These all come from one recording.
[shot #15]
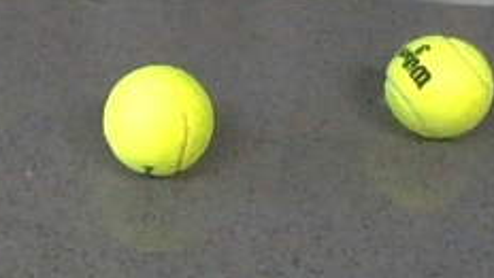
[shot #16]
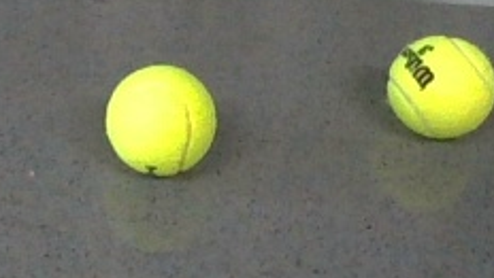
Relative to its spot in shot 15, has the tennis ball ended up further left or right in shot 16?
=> Right
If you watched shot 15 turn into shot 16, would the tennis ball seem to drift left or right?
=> Right
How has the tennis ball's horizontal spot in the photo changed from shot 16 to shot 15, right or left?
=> Left
